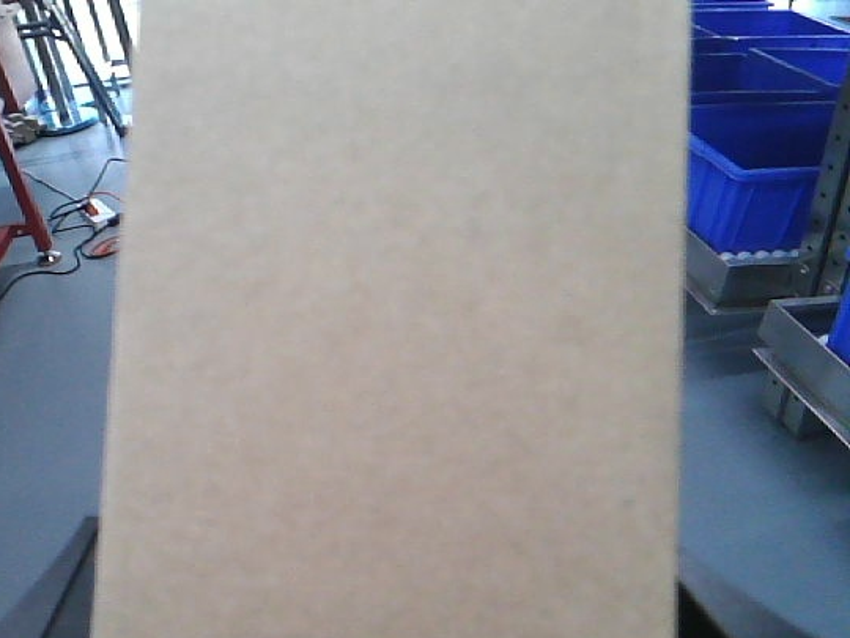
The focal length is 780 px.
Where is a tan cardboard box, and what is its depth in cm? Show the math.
Position in the image: (394, 394)
Edge pixels: (111, 371), (681, 384)
Size in the image = sqrt((681 - 111)^2 + (384 - 371)^2) = 570 px
True size ≈ 5.2 cm
Depth = focal length * true size / size in the image = 780 * 5.2 / 570 = 7.1 cm
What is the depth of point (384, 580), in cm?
7.0
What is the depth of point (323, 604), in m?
0.070
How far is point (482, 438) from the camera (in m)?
0.070
